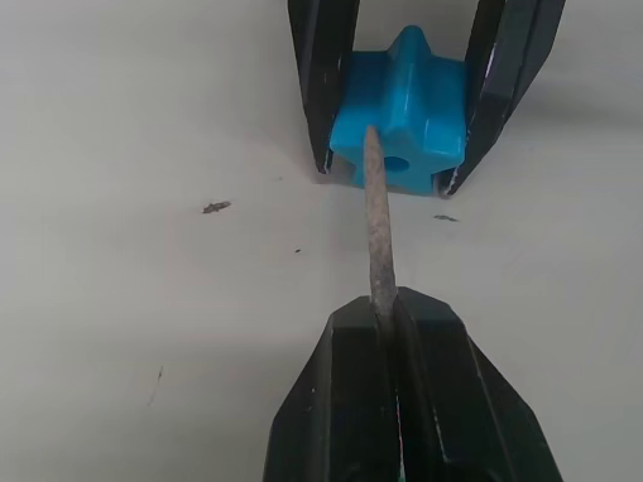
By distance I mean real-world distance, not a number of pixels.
the spot at pixel [406, 183] to the spot at pixel [437, 179] dist: 0.9 centimeters
depth reading for the spot at pixel [406, 183]: 13.2 centimeters
the spot at pixel [451, 217] distance from viewpoint: 13.1 centimeters
sensor-to-spot at pixel [426, 168] distance: 12.2 centimeters
distance from camera to the spot at pixel [437, 179]: 13.4 centimeters
point-to-point distance the spot at pixel [456, 323]–the spot at pixel [205, 350]: 6.8 centimeters
the spot at pixel [456, 323] vs the spot at pixel [205, 350] nearer camera: the spot at pixel [456, 323]
true distance the spot at pixel [426, 168] to the spot at pixel [451, 217]: 1.7 centimeters
